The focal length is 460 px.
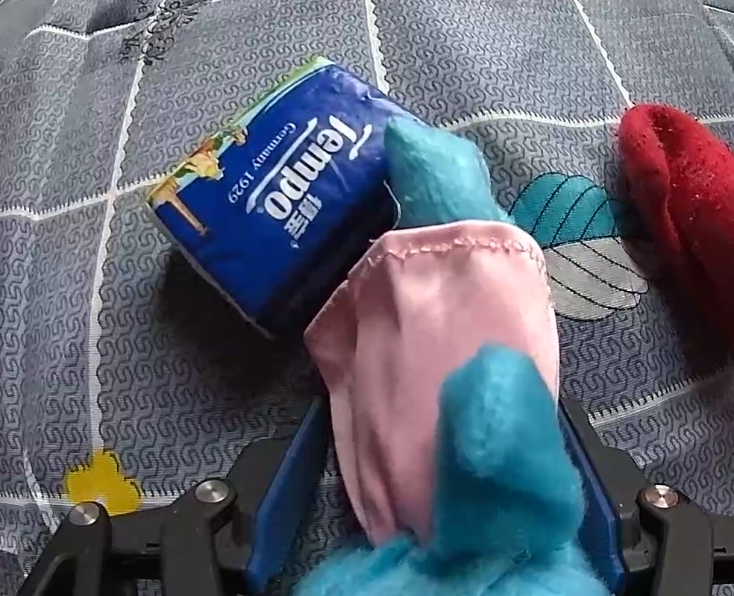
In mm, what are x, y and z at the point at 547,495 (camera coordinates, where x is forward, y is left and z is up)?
(64, -27, -32)

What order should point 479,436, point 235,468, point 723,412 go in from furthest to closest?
1. point 723,412
2. point 235,468
3. point 479,436

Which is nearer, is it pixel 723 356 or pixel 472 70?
pixel 723 356

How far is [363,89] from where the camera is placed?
12.8 cm

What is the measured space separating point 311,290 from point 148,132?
103mm

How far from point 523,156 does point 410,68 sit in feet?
0.19

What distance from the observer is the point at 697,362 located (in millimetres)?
120

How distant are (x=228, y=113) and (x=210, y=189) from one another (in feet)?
0.19

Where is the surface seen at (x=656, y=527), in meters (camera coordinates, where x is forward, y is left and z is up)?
(0.064, -0.051, -0.043)

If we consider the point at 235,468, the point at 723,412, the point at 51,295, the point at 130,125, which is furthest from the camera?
the point at 130,125

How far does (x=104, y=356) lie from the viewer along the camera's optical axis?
129 mm

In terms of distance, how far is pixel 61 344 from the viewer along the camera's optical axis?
0.13 metres

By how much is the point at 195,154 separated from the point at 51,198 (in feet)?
0.27

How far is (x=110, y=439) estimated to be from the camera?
12.0 centimetres

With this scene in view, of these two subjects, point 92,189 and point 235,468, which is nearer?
point 235,468

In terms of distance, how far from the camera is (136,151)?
15.4 cm

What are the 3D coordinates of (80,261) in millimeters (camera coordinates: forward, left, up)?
(140, 102, 12)

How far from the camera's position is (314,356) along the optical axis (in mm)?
110

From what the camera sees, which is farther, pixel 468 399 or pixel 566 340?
pixel 566 340

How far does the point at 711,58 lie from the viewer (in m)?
0.17

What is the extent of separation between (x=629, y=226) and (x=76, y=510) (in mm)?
175

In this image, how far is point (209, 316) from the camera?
133mm

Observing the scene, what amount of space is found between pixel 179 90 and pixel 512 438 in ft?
0.58
